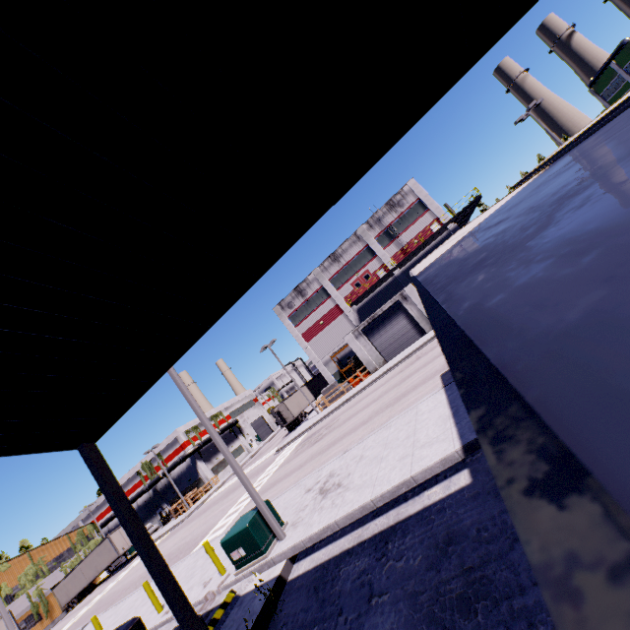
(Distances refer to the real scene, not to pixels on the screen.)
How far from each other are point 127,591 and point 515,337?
106ft

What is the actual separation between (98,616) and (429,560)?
25318 mm

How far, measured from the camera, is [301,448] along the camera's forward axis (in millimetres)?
24453

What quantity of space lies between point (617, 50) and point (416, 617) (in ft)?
289

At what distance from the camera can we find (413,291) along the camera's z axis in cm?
3111

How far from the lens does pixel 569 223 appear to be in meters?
0.88

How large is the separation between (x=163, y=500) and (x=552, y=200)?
6714 centimetres

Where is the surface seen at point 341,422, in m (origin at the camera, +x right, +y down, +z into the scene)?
(1.85, 7.65, 22.34)

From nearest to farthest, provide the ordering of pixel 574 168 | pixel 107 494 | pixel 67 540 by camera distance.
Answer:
pixel 574 168 → pixel 107 494 → pixel 67 540

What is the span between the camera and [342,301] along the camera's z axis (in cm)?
4188

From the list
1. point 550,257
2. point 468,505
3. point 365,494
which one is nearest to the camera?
point 550,257

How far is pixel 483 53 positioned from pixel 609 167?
4.55 meters

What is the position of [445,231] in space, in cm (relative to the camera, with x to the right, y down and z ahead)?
(1542, -984, 3725)

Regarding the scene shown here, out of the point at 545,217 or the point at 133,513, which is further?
the point at 133,513

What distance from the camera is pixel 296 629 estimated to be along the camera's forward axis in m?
6.63

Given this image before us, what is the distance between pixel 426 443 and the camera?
8586mm

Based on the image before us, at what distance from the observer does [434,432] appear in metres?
8.85

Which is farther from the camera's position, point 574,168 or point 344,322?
point 344,322

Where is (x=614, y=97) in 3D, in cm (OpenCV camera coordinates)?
(5808, -4205, 6103)

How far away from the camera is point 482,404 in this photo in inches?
14.0

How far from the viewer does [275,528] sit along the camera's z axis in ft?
31.9

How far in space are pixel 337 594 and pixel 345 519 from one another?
1684 mm
